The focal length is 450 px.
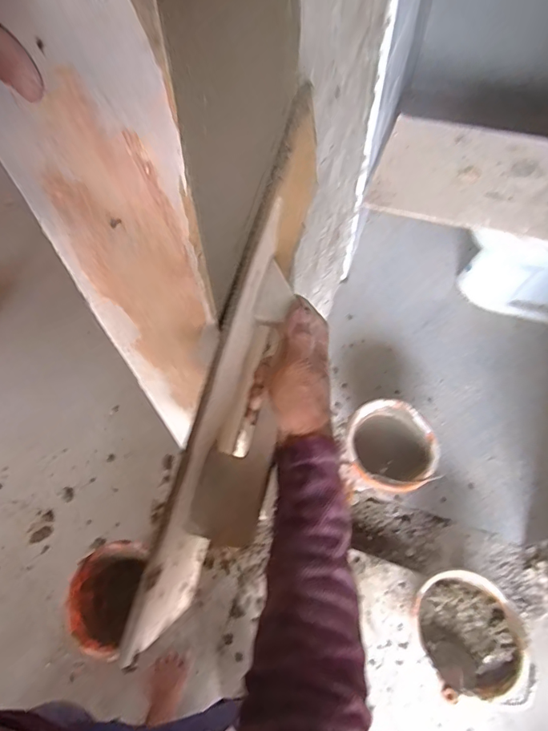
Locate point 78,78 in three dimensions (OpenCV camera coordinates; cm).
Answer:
(-9.7, -14.3, 22.2)

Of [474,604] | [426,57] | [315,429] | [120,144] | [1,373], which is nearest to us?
[120,144]

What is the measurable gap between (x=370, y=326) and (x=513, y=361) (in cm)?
48.0

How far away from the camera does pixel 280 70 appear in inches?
13.71

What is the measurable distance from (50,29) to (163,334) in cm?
25.4

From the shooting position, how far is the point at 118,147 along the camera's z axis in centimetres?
25.2

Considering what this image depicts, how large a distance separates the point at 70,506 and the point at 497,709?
1190 millimetres

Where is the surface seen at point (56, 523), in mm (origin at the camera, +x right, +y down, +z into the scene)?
(-616, 446, 1265)

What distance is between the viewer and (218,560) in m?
1.220

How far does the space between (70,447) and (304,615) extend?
1.248m

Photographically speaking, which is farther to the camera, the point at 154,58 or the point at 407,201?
the point at 407,201

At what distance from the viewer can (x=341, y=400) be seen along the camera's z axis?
1.458m

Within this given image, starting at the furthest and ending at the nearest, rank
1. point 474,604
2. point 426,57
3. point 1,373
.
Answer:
point 426,57 > point 1,373 > point 474,604

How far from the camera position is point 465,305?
162.2 centimetres

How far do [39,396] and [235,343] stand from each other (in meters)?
1.290

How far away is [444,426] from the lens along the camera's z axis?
1.397 metres

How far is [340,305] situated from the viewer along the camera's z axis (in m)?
1.655

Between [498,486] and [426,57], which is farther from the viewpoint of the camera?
[426,57]

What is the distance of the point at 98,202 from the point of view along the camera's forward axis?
11.86 inches

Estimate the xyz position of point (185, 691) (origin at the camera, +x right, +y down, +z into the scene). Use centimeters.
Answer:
(-20.9, 76.7, 105.2)

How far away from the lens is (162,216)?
291 millimetres

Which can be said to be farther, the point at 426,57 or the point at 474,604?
the point at 426,57

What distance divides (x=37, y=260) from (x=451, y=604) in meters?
1.819
